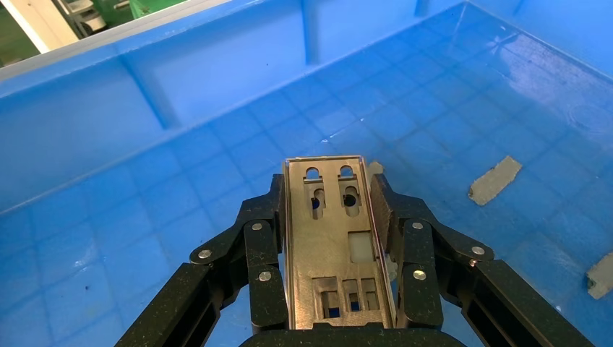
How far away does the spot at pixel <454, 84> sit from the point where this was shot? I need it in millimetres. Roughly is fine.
279 mm
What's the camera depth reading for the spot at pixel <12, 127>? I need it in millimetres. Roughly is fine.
188 mm
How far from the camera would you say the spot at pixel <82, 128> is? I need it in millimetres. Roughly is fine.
212 mm
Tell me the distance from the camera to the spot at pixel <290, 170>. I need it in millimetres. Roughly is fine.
171 mm
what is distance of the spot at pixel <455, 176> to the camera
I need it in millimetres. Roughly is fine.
226 mm
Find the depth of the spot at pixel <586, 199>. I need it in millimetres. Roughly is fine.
211 mm
